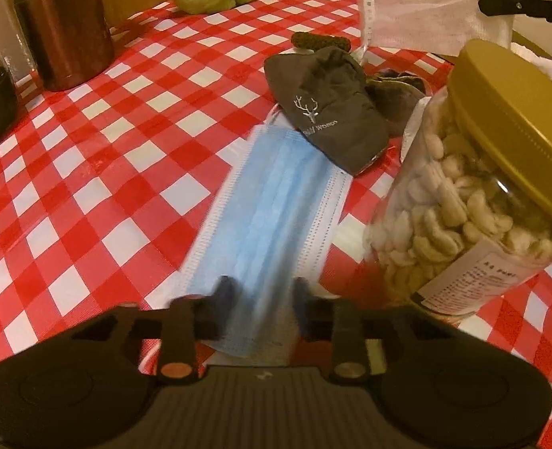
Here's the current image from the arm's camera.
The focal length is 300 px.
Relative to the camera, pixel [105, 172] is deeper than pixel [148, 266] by 4 centimeters.
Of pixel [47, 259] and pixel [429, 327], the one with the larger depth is pixel [47, 259].
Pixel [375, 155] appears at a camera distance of 21 centimeters.
